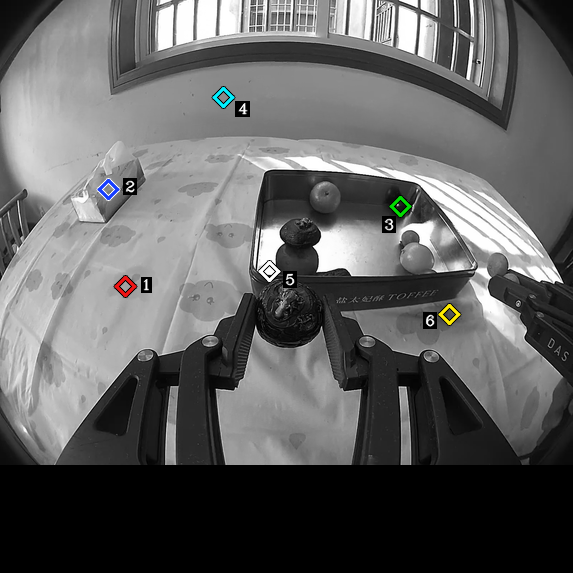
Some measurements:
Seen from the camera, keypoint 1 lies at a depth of 19.2 cm.
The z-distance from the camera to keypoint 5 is 22.0 cm.
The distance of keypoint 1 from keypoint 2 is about 19.0 cm.
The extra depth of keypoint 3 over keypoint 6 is 11.5 cm.
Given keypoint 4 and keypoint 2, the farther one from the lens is keypoint 4.
